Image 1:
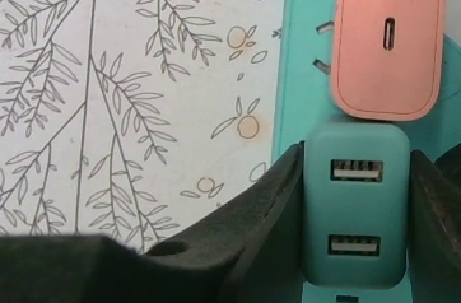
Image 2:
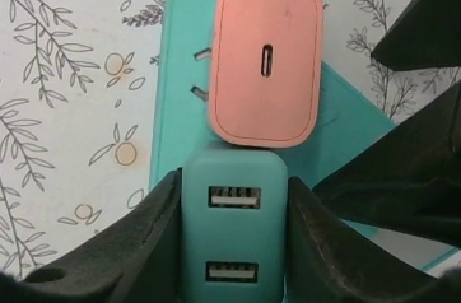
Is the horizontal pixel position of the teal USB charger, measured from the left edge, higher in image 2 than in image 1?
no
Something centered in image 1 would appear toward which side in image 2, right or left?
left
